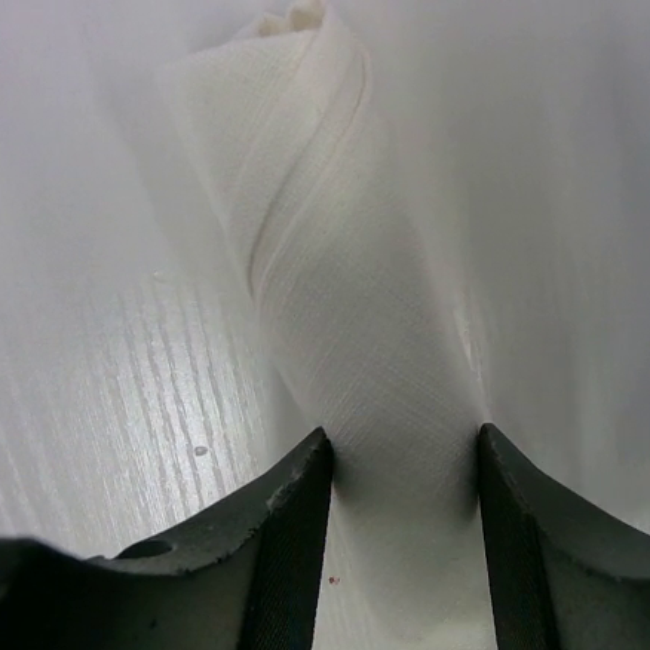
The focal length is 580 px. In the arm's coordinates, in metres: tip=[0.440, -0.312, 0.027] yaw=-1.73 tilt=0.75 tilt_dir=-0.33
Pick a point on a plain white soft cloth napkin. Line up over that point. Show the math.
Plain white soft cloth napkin: pixel (288, 144)
Where the gripper would land: (400, 431)
Offset right in the image: about -0.026 m
Offset up in the image: about 0.072 m
Image right, in the arm's axes = (cos(yaw), sin(yaw)) = (cos(-1.73), sin(-1.73)) = (-0.159, -0.987)
Image up, in the arm's axes = (-sin(yaw), cos(yaw)) = (0.987, -0.159)
Move = offset right * image right + offset up * image up = -0.026 * (-0.159, -0.987) + 0.072 * (0.987, -0.159) = (0.075, 0.014) m
Target = tip + move = (0.440, -0.312) + (0.075, 0.014) = (0.515, -0.298) m
Length of the move = sqrt(0.075^2 + 0.014^2) = 0.076 m
Lined up to begin with (within 0.02 m)? 0.076 >= 0.02, so no
